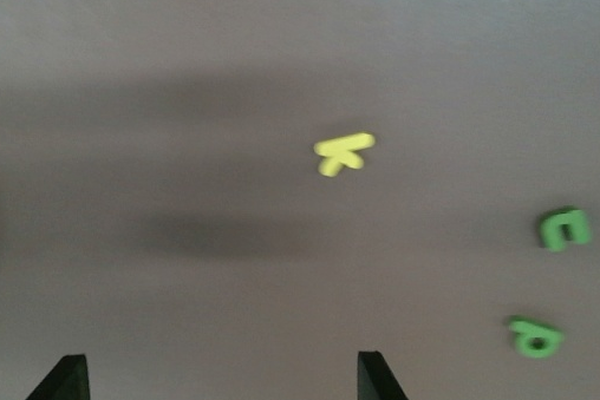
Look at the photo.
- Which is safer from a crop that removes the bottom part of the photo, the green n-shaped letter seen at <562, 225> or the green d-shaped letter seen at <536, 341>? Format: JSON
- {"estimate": "the green n-shaped letter"}
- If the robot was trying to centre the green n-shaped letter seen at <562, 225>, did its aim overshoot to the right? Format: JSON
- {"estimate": "no"}
